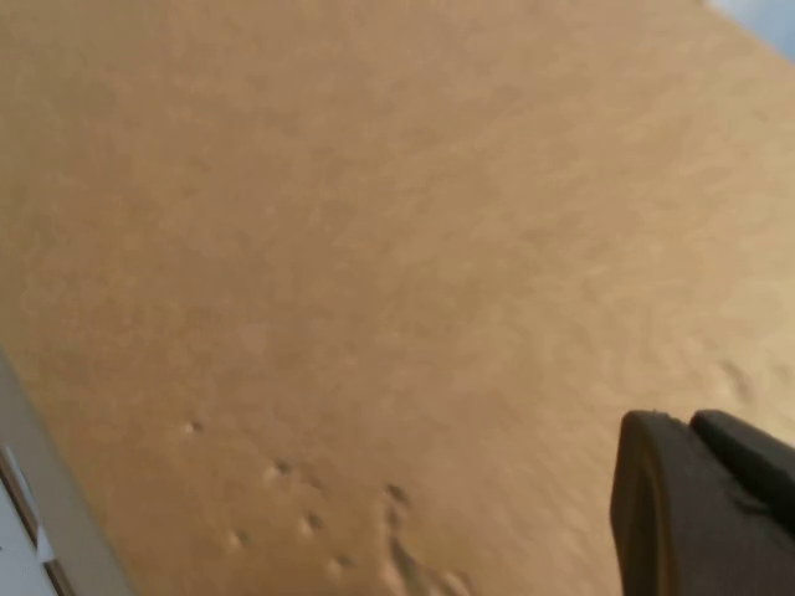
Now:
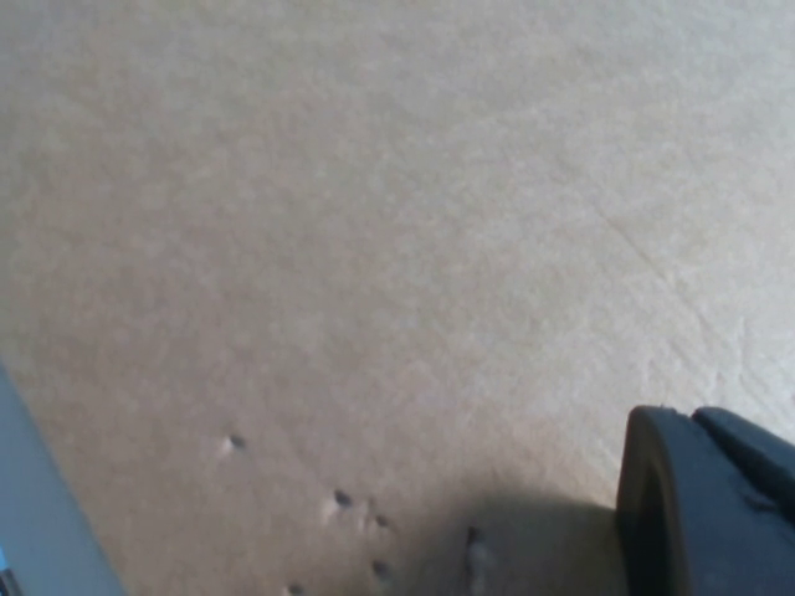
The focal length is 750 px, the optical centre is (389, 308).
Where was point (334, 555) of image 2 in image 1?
[274, 507]
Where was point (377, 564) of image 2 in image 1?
[309, 515]
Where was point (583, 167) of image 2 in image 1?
[501, 189]
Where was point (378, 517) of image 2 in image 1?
[311, 479]
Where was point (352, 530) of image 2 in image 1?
[288, 489]
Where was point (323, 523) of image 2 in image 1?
[265, 485]
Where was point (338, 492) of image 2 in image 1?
[277, 461]
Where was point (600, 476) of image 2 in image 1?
[502, 442]
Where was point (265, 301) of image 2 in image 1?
[220, 316]
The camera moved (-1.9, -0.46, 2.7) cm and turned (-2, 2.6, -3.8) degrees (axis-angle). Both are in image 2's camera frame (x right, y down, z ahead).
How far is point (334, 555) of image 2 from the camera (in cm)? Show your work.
Same point in image 1: (274, 507)
Lens distortion: small
With the camera's turn undone = (274, 507) rotated by (2, -2.6, 3.8) degrees = (228, 472)
Parallax in x = 228 − 334 = -106 px
Pixels from centre = 228 − 389 = -161 px
Depth = (focal length × move right − pixels from centre × move ahead) / parallax = (750 × (-1.9) − (-161) × 2.7) / (-106) = (-1425 − (-434.7)) / (-106) = -990.3 / (-106) = 9.3 cm
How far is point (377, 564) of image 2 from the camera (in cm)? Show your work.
Same point in image 1: (309, 515)
Lens distortion: small
With the camera's turn undone = (309, 515) rotated by (2, -2.6, 3.8) degrees = (263, 481)
Parallax in x = 263 − 377 = -114 px
Pixels from centre = 263 − 389 = -126 px
Depth = (focal length × move right − pixels from centre × move ahead) / parallax = (750 × (-1.9) − (-126) × 2.7) / (-114) = (-1425 − (-340.2)) / (-114) = -1084.8 / (-114) = 9.5 cm
